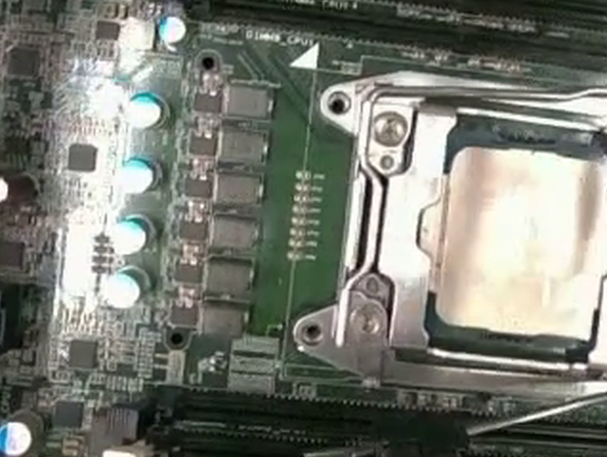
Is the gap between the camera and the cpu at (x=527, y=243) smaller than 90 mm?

No

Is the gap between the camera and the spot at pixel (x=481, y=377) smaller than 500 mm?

Yes

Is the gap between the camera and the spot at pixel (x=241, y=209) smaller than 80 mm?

No

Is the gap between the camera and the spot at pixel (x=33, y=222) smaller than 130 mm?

No

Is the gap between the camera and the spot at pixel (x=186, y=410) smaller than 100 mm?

No

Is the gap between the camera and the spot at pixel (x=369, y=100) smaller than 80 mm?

No

